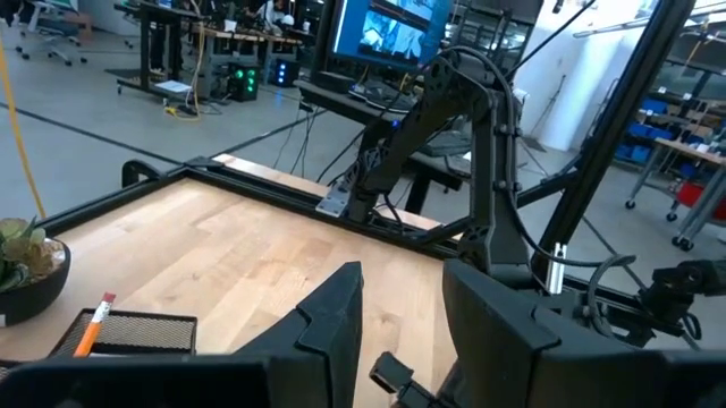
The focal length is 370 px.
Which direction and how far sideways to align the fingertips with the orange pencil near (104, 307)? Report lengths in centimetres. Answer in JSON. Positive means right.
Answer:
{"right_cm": -19.0}
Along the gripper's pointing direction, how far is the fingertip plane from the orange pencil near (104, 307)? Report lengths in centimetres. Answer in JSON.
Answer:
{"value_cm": 11.5}
